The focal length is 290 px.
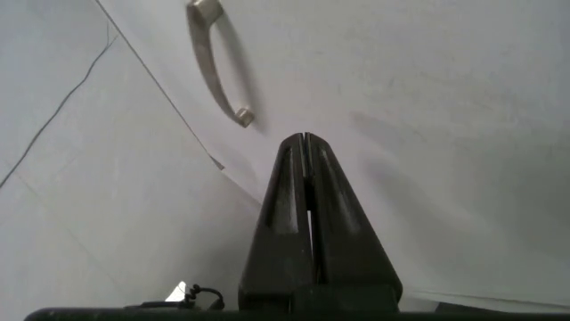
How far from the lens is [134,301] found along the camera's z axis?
2.448ft

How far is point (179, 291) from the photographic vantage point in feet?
2.45

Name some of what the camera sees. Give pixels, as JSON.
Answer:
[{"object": "door handle", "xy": [206, 62]}]
